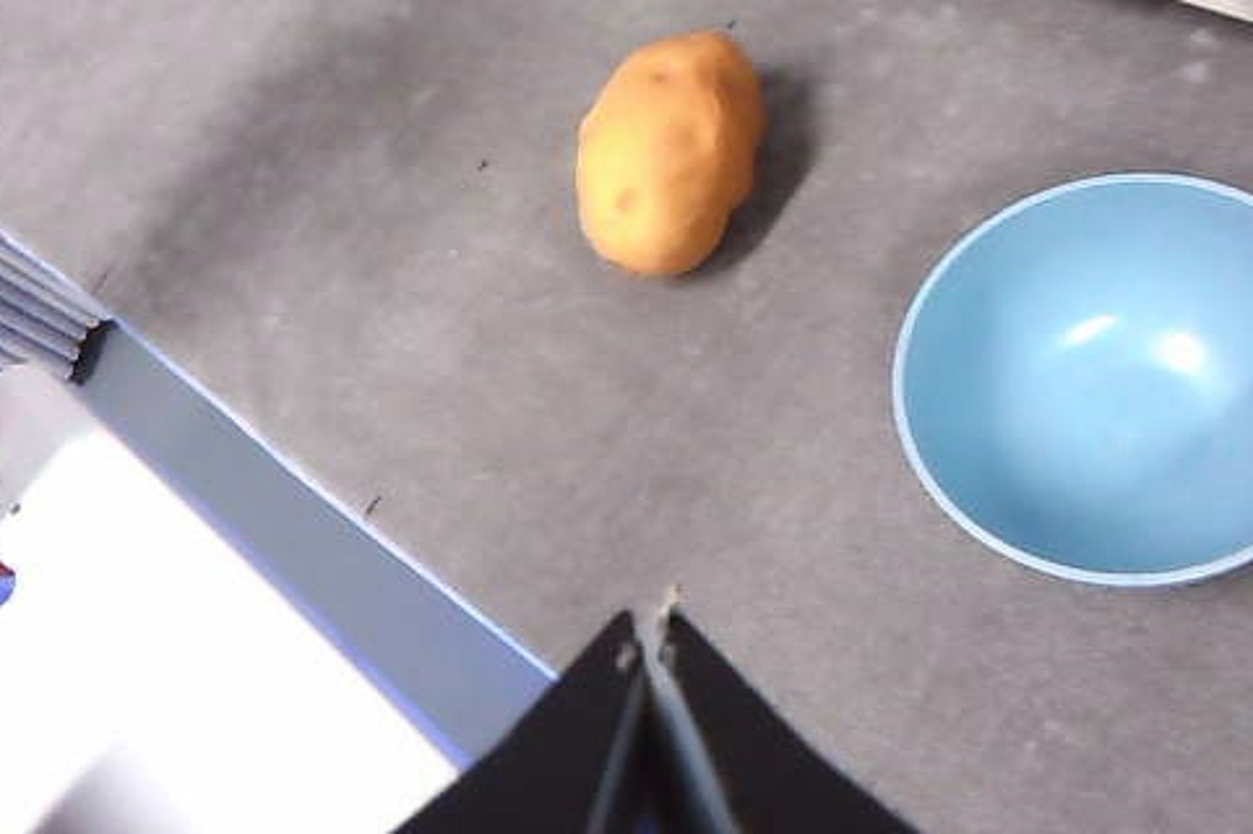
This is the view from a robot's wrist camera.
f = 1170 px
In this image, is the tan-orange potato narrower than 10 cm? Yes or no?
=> yes
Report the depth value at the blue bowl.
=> 37.1 cm
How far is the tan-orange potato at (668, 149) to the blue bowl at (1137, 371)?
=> 17.4 cm
